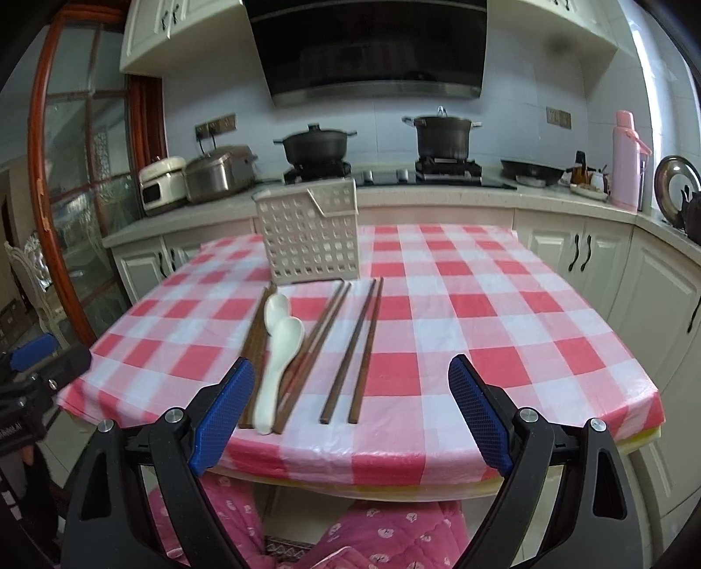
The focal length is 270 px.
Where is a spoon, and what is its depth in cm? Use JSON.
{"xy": [288, 332], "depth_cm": 29.4}
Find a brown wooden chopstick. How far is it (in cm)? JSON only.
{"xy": [354, 413], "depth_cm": 20.8}
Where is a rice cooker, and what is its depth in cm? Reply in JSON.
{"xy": [161, 180], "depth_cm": 87.5}
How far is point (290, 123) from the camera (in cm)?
107.1
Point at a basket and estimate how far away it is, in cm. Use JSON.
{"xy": [310, 222], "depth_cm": 37.7}
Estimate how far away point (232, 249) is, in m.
0.638
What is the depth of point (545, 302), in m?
0.316
